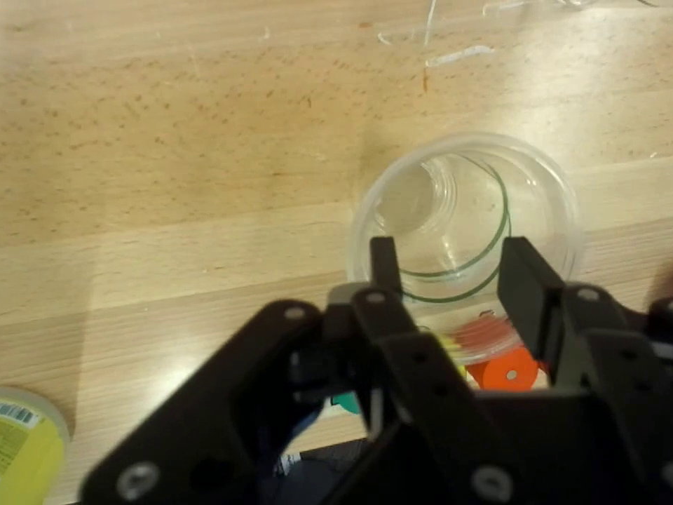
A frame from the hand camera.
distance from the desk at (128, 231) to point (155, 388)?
0.098 m
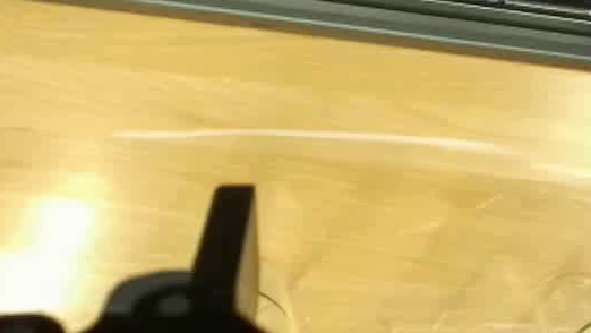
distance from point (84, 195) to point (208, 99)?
0.097 m
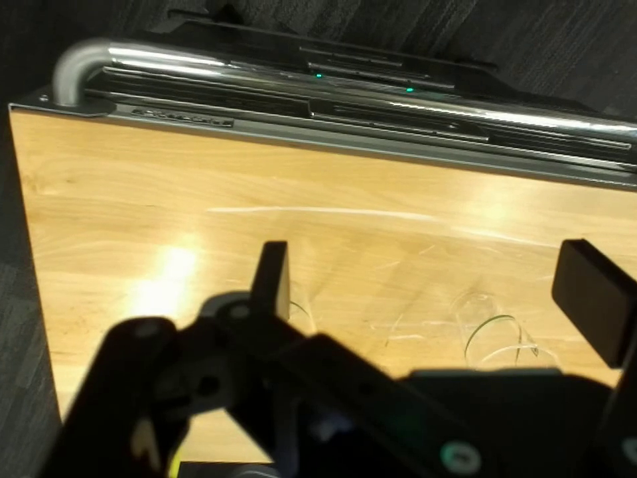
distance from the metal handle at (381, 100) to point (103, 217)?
0.290 m
